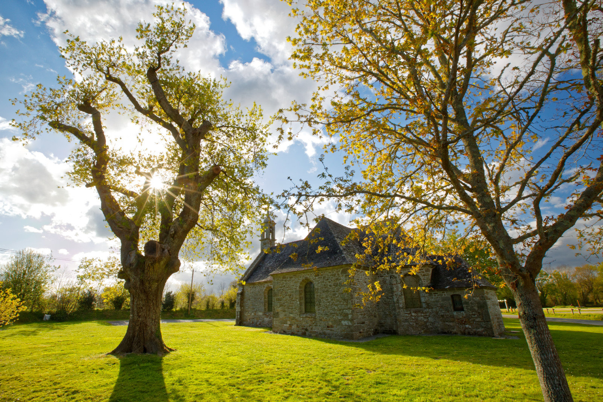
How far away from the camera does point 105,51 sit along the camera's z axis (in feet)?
34.5

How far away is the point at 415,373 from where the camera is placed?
789 cm

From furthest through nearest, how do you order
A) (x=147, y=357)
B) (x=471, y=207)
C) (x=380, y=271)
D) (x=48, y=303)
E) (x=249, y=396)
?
(x=48, y=303), (x=380, y=271), (x=147, y=357), (x=249, y=396), (x=471, y=207)

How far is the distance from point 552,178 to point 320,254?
1402 centimetres

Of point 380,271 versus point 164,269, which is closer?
point 164,269

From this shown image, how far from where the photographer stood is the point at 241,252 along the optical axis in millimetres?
11938

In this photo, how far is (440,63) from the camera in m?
6.94

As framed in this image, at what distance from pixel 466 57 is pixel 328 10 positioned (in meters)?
3.60

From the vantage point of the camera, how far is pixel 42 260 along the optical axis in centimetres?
2966

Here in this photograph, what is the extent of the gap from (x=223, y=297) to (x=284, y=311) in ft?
99.8

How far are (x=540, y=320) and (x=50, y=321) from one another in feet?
121

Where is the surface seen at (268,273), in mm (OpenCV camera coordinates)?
(-3234, 7134, 25297)

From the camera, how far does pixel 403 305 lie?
1639 centimetres

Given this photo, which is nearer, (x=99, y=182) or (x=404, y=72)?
(x=404, y=72)

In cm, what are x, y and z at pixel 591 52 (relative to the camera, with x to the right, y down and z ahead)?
(539, -277, 479)

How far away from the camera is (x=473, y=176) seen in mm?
5520

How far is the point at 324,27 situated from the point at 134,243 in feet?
31.3

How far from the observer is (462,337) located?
14352 millimetres

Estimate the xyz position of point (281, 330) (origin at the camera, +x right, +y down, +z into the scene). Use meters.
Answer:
(-1.37, 8.94, 17.83)

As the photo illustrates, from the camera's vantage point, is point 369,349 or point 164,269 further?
point 369,349

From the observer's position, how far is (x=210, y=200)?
11969 millimetres

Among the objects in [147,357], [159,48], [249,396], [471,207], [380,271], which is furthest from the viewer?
[380,271]

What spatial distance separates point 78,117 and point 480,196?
14324 mm
